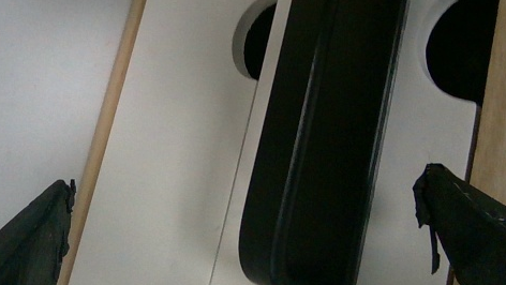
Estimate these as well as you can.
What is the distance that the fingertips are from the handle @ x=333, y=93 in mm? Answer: Looks like 44 mm.
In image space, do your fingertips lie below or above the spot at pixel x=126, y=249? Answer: The fingertips appear above the spot at pixel x=126, y=249 in the frame.
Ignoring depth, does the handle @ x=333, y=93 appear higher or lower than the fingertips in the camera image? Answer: The handle @ x=333, y=93 is higher in the camera image.
